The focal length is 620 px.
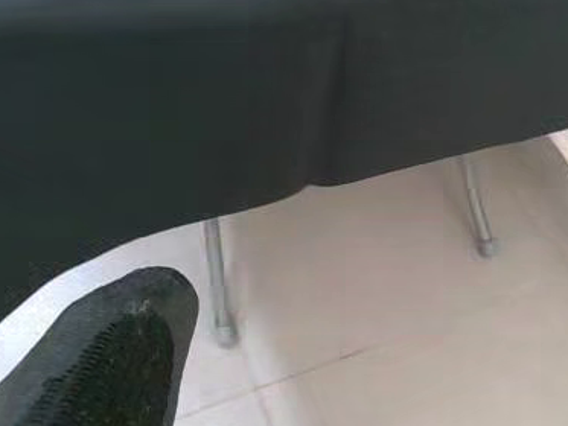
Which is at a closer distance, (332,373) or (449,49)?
(449,49)

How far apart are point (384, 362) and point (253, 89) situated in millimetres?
728

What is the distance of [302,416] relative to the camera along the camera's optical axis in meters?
0.866

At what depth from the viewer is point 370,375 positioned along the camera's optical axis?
0.908 meters

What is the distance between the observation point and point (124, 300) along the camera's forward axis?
8.6 centimetres

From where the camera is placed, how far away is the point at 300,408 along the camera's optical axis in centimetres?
87.2

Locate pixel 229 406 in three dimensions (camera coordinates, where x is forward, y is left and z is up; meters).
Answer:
(0.860, 0.073, -0.267)

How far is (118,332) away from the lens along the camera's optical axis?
0.262 feet

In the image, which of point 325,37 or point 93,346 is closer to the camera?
point 93,346

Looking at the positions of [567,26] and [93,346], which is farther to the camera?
[567,26]

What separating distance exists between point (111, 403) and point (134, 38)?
7.23 inches

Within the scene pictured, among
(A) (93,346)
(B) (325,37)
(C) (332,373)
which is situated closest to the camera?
(A) (93,346)

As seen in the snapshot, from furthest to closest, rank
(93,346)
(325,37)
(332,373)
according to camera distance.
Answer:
(332,373), (325,37), (93,346)

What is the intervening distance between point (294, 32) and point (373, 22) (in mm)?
35

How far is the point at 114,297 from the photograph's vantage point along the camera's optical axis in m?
0.087

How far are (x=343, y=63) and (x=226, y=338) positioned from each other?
0.691 m

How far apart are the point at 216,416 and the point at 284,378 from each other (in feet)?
0.347

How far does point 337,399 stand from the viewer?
0.884m

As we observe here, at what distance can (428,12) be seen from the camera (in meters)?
0.259

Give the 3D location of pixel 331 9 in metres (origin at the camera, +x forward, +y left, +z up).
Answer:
(0.242, -0.019, 0.079)

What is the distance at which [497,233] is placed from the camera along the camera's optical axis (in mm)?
1070

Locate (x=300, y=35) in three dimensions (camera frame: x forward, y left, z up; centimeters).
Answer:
(24.7, -0.7, 7.0)
